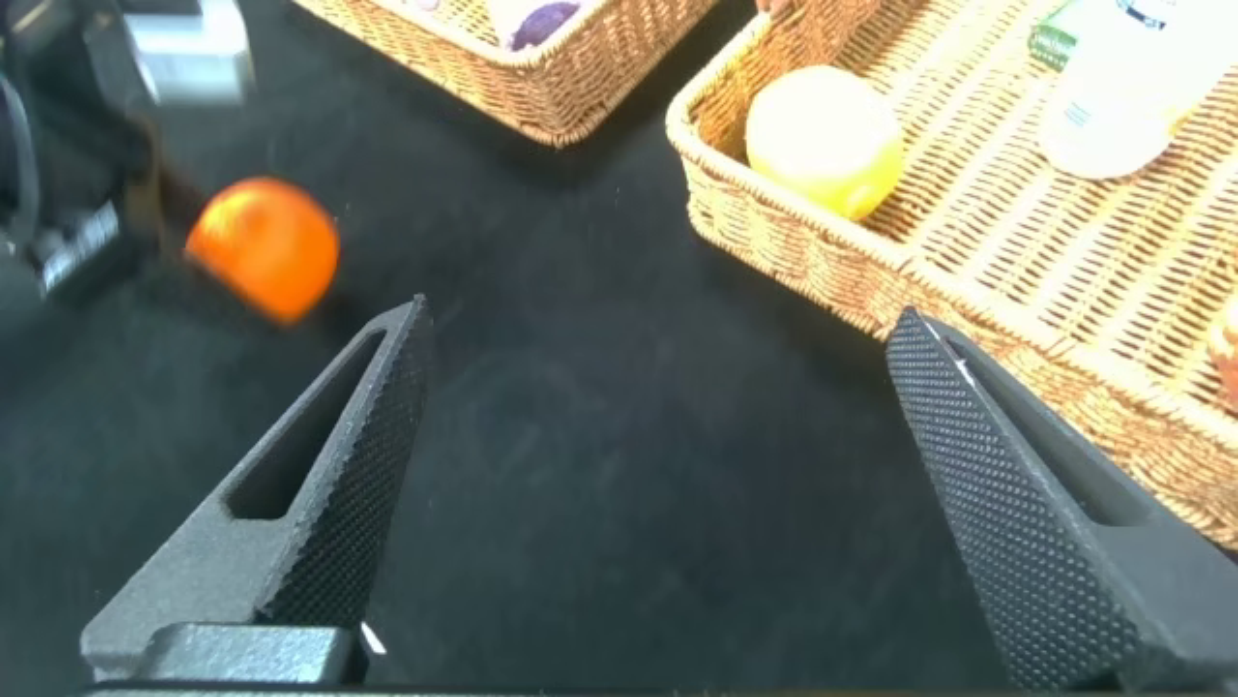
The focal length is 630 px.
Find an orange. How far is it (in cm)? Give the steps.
Pixel: (264, 241)
Edge pixels: (234, 289), (307, 195)
Span in pixels = √((307 − 234)² + (289 − 195)²) = 119 px
Physical span ≈ 6.0 cm
Depth = focal length × physical span / span in pixels = 630 × 6.0 / 119 = 31.8 cm
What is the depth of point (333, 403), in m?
0.097
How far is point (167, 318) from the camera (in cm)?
42.5
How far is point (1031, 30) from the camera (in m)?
0.320
